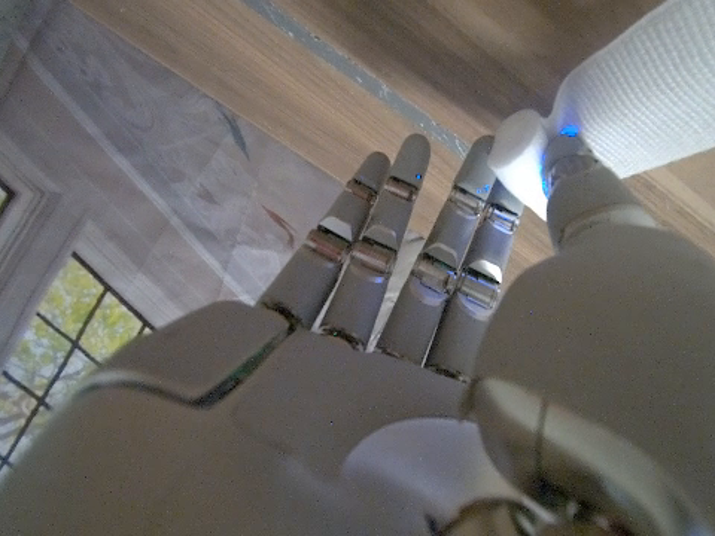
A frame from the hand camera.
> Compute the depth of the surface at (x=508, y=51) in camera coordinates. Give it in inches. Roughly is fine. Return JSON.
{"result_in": 5}
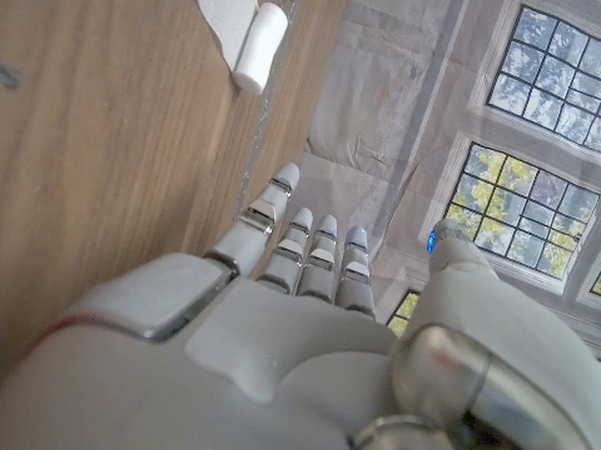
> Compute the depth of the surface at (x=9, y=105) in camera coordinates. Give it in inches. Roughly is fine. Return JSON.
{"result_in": 4}
